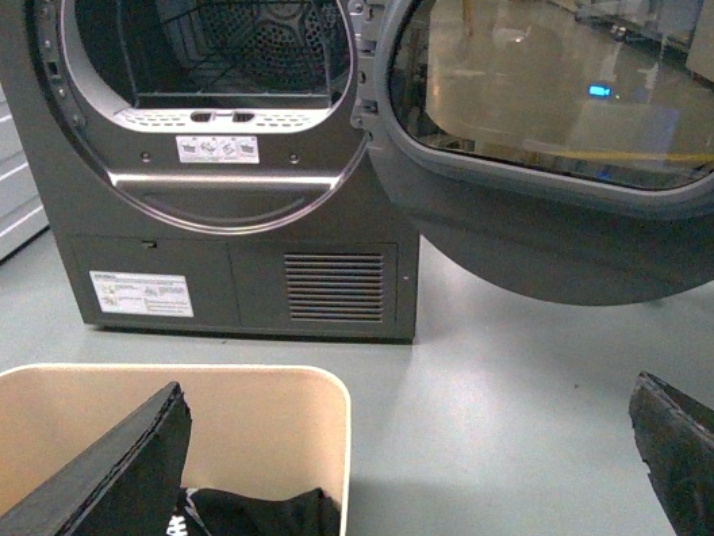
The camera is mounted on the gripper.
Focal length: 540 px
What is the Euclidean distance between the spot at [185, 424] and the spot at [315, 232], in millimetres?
approx. 748 millimetres
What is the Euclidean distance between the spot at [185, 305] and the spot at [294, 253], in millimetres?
approx. 225 millimetres
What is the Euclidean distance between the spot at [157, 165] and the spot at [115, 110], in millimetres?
approx. 106 millimetres
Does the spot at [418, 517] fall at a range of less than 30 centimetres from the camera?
no
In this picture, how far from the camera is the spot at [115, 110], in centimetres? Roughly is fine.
approx. 81 centimetres
